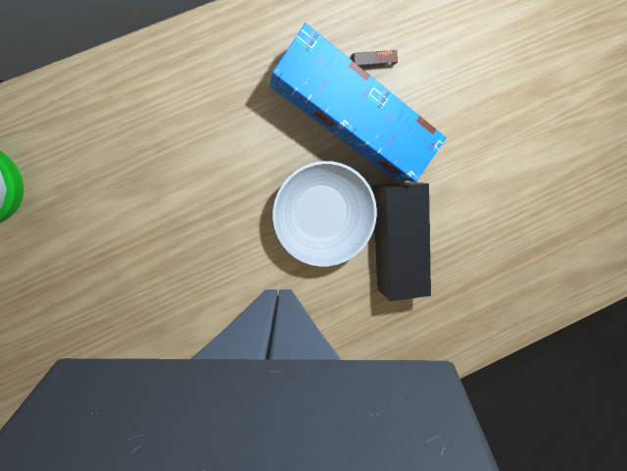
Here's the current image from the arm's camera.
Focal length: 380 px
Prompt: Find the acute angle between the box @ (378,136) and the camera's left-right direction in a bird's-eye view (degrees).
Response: 35°

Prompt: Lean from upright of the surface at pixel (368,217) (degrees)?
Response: 28°

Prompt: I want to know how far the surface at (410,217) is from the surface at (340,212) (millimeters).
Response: 87 mm

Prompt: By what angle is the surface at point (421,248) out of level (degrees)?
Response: 0°

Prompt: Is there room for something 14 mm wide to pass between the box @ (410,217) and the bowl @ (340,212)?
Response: No

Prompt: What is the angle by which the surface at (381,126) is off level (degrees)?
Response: 0°

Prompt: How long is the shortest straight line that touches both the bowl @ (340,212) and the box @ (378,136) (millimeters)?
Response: 25 mm

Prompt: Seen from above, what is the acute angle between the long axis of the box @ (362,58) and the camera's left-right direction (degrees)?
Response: 6°

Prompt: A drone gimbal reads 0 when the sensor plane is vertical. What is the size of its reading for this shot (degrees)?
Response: 76°

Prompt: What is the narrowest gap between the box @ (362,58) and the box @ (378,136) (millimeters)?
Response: 16 mm

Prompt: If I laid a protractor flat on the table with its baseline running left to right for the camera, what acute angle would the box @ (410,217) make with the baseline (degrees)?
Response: 86°

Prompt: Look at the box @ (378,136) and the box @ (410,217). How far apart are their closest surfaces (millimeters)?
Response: 4 mm

